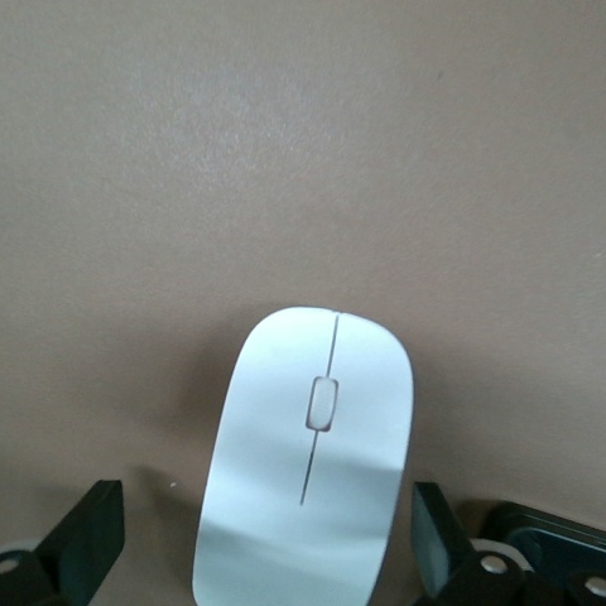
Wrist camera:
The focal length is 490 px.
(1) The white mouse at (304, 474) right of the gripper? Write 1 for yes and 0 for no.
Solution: 1
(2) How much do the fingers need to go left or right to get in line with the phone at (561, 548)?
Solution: From here, 4 in right.
